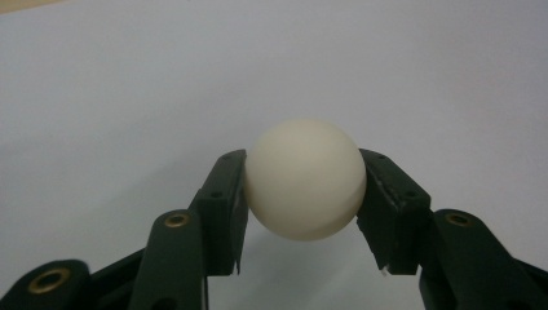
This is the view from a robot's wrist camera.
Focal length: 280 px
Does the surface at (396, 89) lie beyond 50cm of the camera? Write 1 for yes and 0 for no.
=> 0
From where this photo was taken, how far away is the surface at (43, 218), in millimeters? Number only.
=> 138
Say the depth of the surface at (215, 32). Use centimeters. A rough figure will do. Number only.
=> 23
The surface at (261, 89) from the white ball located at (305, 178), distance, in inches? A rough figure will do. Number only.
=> 6
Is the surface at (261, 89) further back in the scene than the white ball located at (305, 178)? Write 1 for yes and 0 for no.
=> 1
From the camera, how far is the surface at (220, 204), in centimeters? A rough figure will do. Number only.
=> 7
